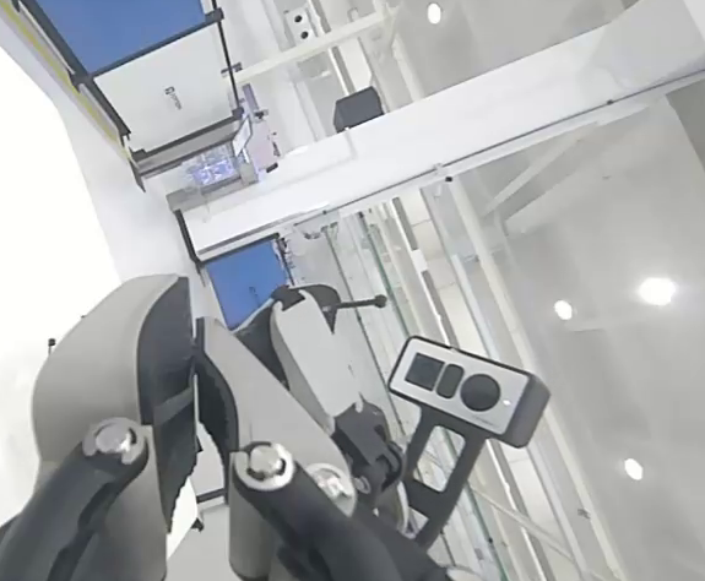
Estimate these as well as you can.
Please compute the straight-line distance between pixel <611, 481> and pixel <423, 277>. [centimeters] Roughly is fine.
200 cm.
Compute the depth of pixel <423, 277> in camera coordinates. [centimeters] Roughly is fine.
517 cm.
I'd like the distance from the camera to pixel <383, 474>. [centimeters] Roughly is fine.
20 cm.
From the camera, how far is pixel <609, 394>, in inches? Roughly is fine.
183 in.
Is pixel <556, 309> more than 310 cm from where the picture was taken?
Yes.
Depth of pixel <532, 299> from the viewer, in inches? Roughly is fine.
198 in.
